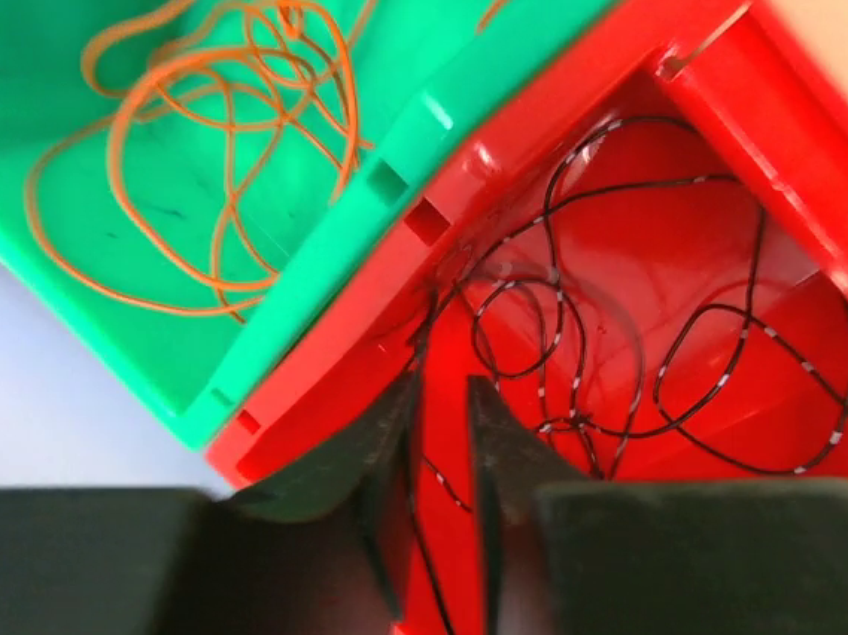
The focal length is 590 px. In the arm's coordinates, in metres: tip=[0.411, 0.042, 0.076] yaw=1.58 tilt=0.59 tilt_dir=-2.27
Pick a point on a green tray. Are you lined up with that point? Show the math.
Green tray: pixel (46, 3)
Going straight down, the gripper lands at: (524, 294)
Offset right in the image ≈ -0.114 m
Offset up in the image ≈ 0.085 m
Image right, in the arm's axes = (cos(yaw), sin(yaw)) = (cos(1.58), sin(1.58)) = (-0.009, 1.000)
Image up, in the arm's axes = (-sin(yaw), cos(yaw)) = (-1.000, -0.009)
Move = offset right · image right + offset up · image up = -0.114 · (-0.009, 1.000) + 0.085 · (-1.000, -0.009) = (-0.084, -0.115) m
Goal = tip + move = (0.411, 0.042) + (-0.084, -0.115) = (0.327, -0.073) m
Distance to move = √((-0.084)² + (-0.115)²) = 0.142 m
Lined up (within 0.02 m)? 0.142 ≥ 0.02, so no
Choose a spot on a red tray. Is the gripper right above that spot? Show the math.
Red tray: pixel (695, 48)
Going straight down, the gripper lands at: (524, 294)
Offset right in the image ≈ 0.046 m
Offset up in the image ≈ 0.079 m
Image right, in the arm's axes = (cos(yaw), sin(yaw)) = (cos(1.58), sin(1.58)) = (-0.009, 1.000)
Image up, in the arm's axes = (-sin(yaw), cos(yaw)) = (-1.000, -0.009)
Move = offset right · image right + offset up · image up = 0.046 · (-0.009, 1.000) + 0.079 · (-1.000, -0.009) = (-0.079, 0.045) m
Goal = tip + move = (0.411, 0.042) + (-0.079, 0.045) = (0.332, 0.087) m
Distance to move = √((-0.079)² + 0.045²) = 0.091 m
Lined up (within 0.02 m)? 0.091 ≥ 0.02, so no
